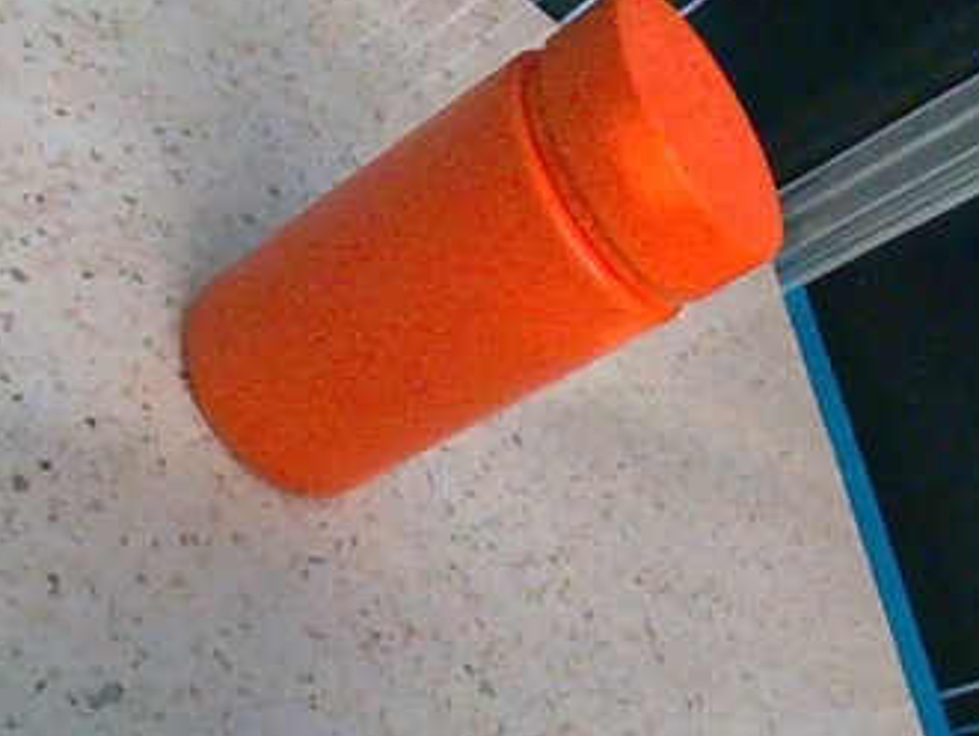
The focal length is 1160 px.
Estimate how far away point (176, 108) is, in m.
0.258
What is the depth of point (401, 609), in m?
0.257
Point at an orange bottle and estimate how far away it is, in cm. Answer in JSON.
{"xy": [588, 191], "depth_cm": 18.0}
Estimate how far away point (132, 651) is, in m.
0.198
